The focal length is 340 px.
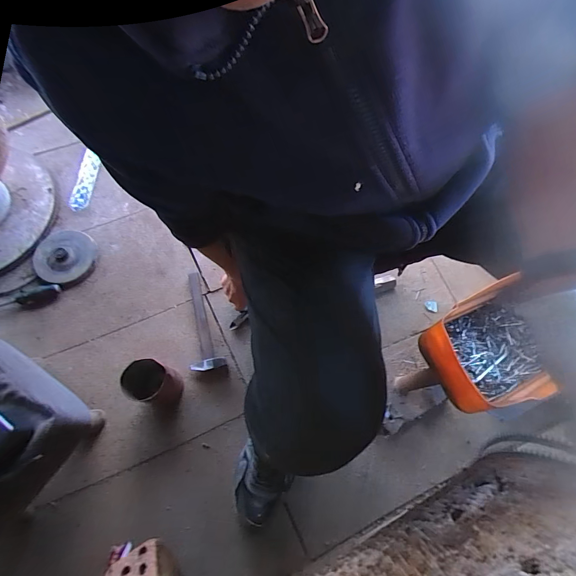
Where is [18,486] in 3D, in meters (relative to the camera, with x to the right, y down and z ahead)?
(-0.387, 0.284, 0.492)

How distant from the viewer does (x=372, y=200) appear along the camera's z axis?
1.229 ft

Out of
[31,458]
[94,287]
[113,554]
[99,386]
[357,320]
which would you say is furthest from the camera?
[94,287]

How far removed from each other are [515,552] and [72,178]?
1141 millimetres

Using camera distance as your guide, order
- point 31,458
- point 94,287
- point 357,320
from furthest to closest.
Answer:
point 94,287, point 31,458, point 357,320

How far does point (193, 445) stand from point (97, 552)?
0.274 metres

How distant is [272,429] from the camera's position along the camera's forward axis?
0.322 metres

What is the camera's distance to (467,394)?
1.222ft

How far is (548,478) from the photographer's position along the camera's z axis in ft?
0.996

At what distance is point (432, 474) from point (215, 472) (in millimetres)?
447

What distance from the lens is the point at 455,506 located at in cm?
34.0

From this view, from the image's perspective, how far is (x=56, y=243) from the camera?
88.5cm

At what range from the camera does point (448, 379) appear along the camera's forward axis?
1.301ft

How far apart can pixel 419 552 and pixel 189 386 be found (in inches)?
21.93

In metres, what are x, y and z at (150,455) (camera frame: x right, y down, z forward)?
(-0.278, 0.338, 0.692)

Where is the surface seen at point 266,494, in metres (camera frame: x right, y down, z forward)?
(-0.041, 0.390, 0.647)

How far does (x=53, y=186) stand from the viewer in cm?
93.3

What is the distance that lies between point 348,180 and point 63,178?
35.66 inches

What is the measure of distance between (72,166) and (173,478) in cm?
85.3

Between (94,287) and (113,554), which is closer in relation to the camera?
(113,554)

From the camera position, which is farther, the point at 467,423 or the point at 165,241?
the point at 165,241

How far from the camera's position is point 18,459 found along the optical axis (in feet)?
1.519
